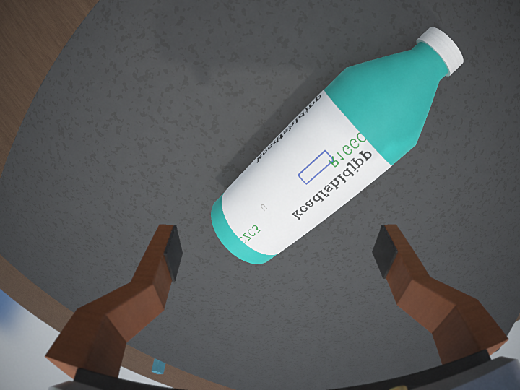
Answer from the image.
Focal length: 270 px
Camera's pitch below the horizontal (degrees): 53
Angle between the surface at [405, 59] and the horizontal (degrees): 66
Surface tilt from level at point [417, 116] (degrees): 30
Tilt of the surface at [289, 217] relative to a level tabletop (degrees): 3
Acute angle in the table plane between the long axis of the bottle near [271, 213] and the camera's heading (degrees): 36
